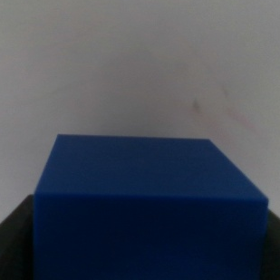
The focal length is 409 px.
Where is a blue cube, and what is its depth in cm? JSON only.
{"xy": [151, 207], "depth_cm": 9.9}
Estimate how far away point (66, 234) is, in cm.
9.9
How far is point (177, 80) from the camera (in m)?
0.18
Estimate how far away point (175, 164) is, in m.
0.13
